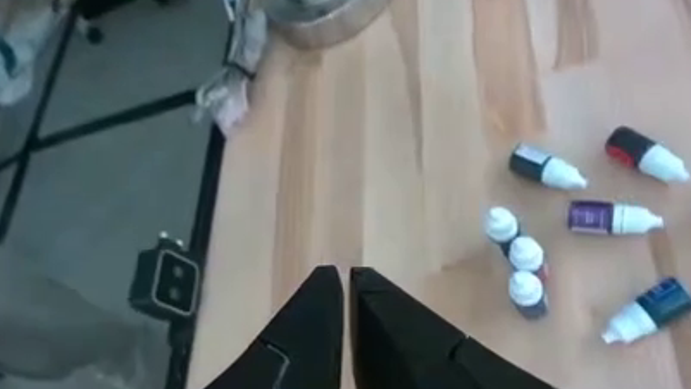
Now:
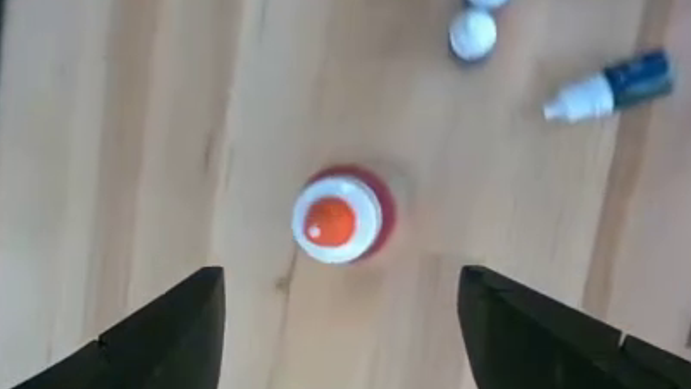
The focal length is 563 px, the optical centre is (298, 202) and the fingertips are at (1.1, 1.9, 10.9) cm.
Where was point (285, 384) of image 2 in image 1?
out of view
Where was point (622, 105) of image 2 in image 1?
[665, 323]
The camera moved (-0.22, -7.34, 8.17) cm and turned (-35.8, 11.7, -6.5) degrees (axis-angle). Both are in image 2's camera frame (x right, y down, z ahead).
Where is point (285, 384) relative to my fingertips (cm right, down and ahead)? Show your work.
Match in image 1: out of view, so can't triangulate
Depth by eye: about 28.5 cm
Right of the camera = (x - centre x) * depth / focal length = (285 - 298) * 28.5 / 563 = -0.7 cm
Down from the camera = (y - centre y) * depth / focal length = (384 - 202) * 28.5 / 563 = 9.2 cm
Offset = (right, down, depth) - fingertips = (-0.7, 9.2, 28.5) - (1.1, 1.9, 10.9) = (-1.8, 7.3, 17.6) cm
Between the fingers? no
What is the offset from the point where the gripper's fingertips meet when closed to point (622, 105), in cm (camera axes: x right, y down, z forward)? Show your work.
Match in image 1: (665, 323)
Lens distortion: small
Corrected for the turn = (665, 323) rotated by (35.8, -11.7, 6.5) degrees = (534, -5)
Disparity in y = -5 - 105 = -110 px
Pixels from centre = -5 - 202 = -207 px
Depth = (focal length * move down - pixels from centre * move ahead) / disparity = (563 * (-7.34) - (-207) * 8.17) / (-110) = (-4132.42 - (-1691.19)) / (-110) = -2441.23 / (-110) = 22.2 cm
Right of the camera = (x - centre x) * depth / focal length = (622 - 298) * 22.2 / 563 = 12.8 cm
Down from the camera = (y - centre y) * depth / focal length = (105 - 202) * 22.2 / 563 = -3.8 cm
Offset = (right, down, depth) - fingertips = (12.8, -3.8, 22.2) - (1.1, 1.9, 10.9) = (11.7, -5.7, 11.3) cm
Between the fingers? no
